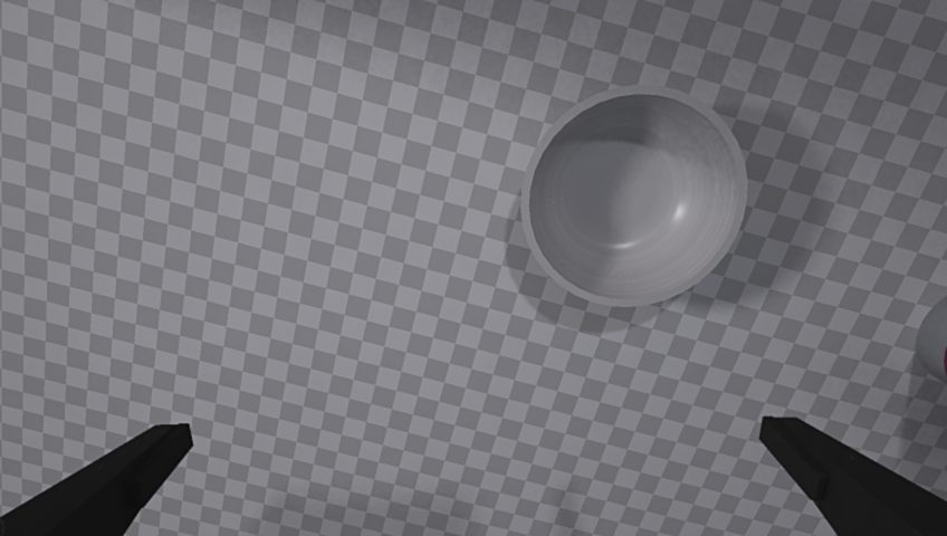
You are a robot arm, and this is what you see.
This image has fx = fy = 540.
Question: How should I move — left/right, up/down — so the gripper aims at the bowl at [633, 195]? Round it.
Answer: 6 cm to the right, 2 cm up.

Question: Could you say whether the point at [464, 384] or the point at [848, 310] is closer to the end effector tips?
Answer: The point at [464, 384].

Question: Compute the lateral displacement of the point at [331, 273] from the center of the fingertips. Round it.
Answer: 6 cm to the left.

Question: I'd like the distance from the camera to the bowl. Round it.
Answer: 21 cm.

